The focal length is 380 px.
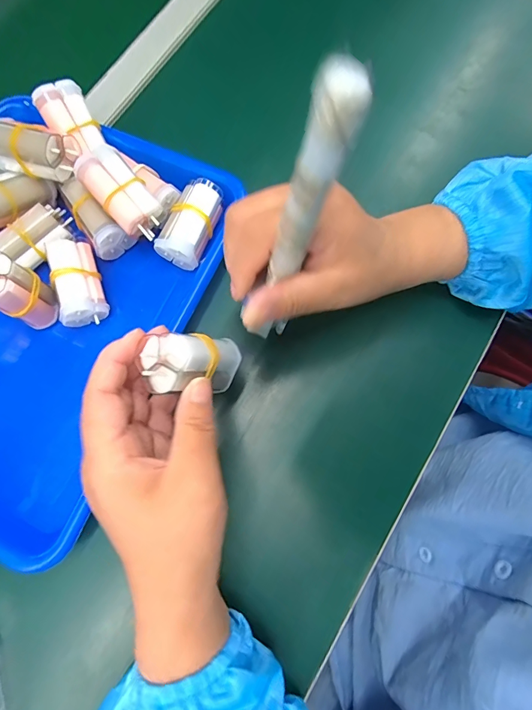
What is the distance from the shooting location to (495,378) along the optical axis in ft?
2.28

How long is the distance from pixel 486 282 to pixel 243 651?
0.29 meters

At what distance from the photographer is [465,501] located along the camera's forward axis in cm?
27.4

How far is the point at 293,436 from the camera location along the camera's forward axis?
35.5 cm

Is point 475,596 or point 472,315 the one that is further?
point 472,315

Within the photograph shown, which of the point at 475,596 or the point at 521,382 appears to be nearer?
the point at 475,596

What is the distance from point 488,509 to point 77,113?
16.86 inches

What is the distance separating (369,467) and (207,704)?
209mm

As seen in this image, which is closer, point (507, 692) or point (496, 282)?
point (507, 692)

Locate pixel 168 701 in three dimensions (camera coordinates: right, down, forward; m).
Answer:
(-0.048, 0.170, 0.186)

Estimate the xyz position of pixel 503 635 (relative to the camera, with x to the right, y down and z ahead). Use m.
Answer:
(0.134, 0.158, 0.212)

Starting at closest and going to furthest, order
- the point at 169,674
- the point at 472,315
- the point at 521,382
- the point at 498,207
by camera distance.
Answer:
the point at 169,674 → the point at 498,207 → the point at 472,315 → the point at 521,382

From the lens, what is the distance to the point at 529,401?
0.960 ft

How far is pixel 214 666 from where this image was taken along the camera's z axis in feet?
0.65

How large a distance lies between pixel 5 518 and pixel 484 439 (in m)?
0.38

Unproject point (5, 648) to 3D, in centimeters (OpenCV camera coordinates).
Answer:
(-18.4, 20.7, 26.6)

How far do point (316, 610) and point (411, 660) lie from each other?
8.0 cm

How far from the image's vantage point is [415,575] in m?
0.33

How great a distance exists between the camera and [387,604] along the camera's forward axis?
0.34 meters

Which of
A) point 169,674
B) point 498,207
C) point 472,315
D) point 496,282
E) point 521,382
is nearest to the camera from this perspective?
point 169,674

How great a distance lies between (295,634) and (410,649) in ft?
0.33

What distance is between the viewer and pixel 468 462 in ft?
0.99

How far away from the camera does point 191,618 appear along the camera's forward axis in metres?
0.19
